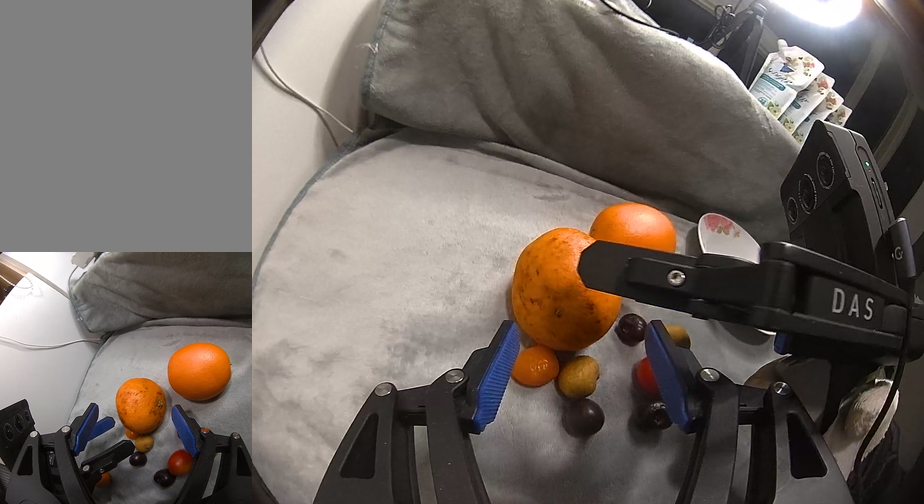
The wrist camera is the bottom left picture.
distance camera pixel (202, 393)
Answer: 98 mm
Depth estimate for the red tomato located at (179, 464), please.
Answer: 90 mm
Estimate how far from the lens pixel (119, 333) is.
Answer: 322 mm
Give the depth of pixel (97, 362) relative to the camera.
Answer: 344 mm
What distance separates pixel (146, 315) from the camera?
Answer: 228 mm
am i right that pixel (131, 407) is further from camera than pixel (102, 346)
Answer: Nope
